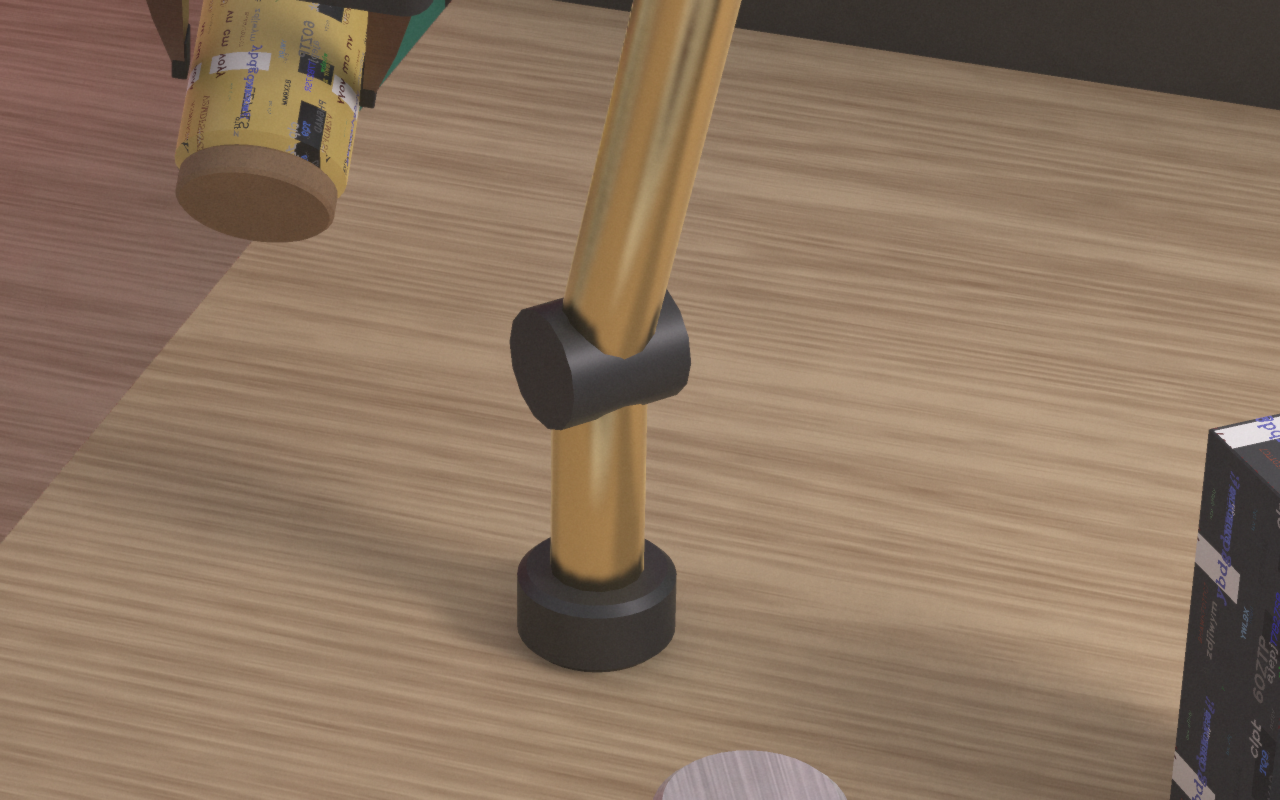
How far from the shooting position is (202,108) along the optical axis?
189.2 cm

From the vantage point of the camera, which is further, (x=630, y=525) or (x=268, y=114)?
(x=268, y=114)

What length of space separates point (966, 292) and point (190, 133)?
41.3cm

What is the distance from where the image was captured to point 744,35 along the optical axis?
2.296 meters

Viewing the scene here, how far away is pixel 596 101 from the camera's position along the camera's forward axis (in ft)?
7.289

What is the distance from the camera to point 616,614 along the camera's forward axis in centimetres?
173.2

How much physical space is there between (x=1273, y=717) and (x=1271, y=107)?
72.7 centimetres

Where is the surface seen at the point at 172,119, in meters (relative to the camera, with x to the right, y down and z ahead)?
(-0.437, -0.262, 3.756)

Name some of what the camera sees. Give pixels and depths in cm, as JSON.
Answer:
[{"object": "jar", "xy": [270, 117], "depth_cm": 187.9}]

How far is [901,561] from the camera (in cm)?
183.0

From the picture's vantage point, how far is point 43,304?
345.4 cm

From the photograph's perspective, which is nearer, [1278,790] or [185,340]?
[1278,790]

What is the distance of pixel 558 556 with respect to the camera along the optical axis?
5.718 ft

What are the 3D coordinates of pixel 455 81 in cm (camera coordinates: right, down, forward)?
(-10.3, -17.7, 224.0)

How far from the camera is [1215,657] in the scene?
1602 mm

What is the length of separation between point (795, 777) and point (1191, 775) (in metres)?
0.219

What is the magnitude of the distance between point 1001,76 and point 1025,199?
0.479 ft

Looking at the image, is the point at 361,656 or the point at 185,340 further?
the point at 185,340
